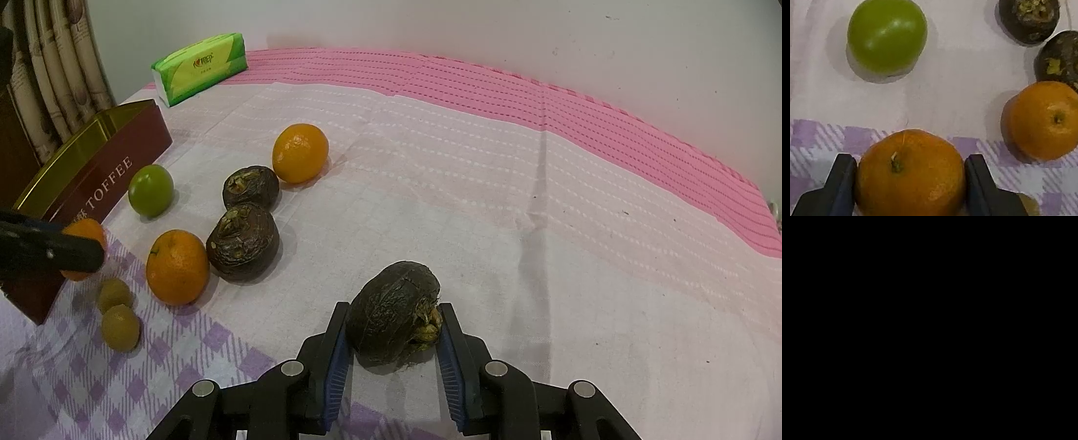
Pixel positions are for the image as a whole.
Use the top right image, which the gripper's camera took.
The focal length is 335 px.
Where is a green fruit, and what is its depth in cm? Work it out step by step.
Location: (887, 38)
Edge pixels: (846, 37), (927, 37)
Size in the image = 927 - 846 = 81 px
Physical size ~ 3.6 cm
Distance from the camera = focal length * physical size / size in the image = 335 * 3.6 / 81 = 14.9 cm
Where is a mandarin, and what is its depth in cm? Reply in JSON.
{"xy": [910, 184], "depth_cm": 10.1}
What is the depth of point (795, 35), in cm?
16.7
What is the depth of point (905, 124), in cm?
16.0
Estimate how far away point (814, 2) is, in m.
0.175
